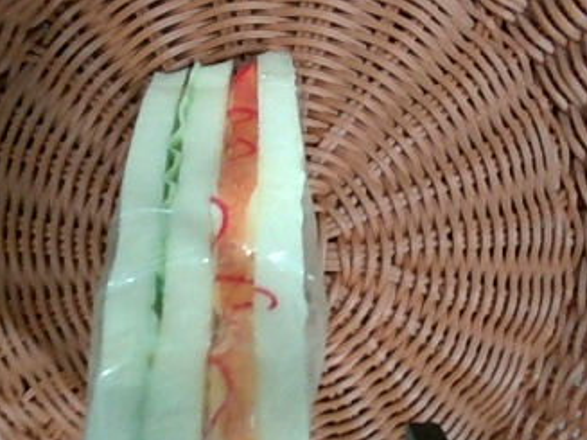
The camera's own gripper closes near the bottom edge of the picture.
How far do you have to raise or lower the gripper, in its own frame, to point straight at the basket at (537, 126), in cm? 6.7 centimetres up
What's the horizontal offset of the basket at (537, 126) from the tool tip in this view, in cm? 11.0 centimetres right
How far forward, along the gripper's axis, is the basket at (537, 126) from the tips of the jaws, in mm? 88 millimetres
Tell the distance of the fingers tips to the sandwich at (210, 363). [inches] 0.7 inches
